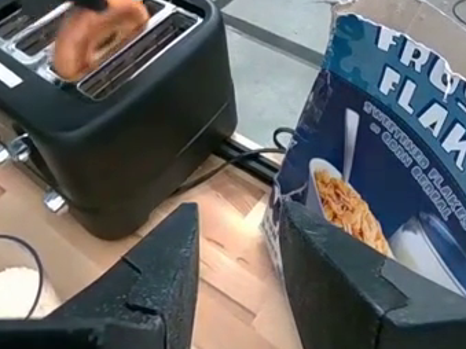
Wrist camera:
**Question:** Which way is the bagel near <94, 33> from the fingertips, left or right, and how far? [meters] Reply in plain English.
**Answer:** Around 0.12m left.

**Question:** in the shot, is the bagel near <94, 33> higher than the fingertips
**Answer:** Yes.

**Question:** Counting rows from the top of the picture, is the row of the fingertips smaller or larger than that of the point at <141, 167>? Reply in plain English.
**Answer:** The row number is larger for the fingertips.

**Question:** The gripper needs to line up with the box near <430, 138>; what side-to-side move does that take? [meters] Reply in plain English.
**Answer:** It's 0.11m right.

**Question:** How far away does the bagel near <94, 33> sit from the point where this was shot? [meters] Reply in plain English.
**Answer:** The bagel near <94, 33> sits about 0.41m away.

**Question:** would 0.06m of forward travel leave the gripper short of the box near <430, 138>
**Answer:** Yes

